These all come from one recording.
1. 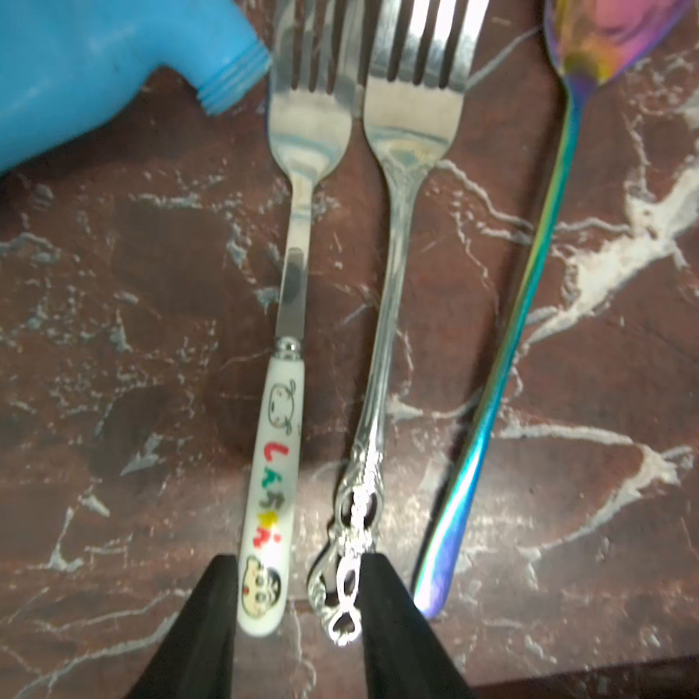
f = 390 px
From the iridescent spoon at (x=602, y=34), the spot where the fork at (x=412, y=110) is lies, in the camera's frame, 4.6 cm to the left, 1.3 cm down and 0.8 cm forward.
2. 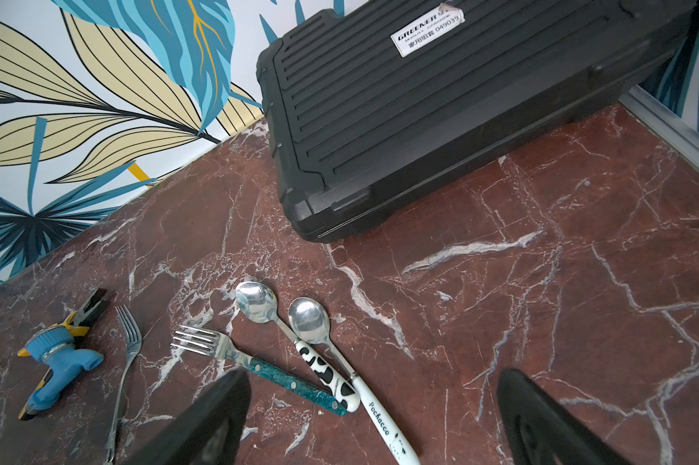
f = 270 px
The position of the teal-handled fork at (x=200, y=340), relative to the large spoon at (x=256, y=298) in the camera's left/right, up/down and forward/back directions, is 8.0 cm to the left, 5.5 cm down and 3.1 cm forward.
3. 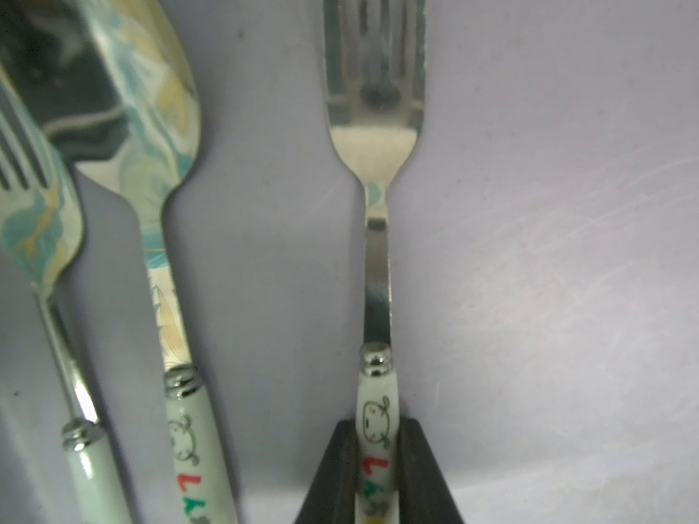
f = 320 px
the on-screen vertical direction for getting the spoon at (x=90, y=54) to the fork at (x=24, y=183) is down
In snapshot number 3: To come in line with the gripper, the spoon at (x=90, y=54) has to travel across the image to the right.
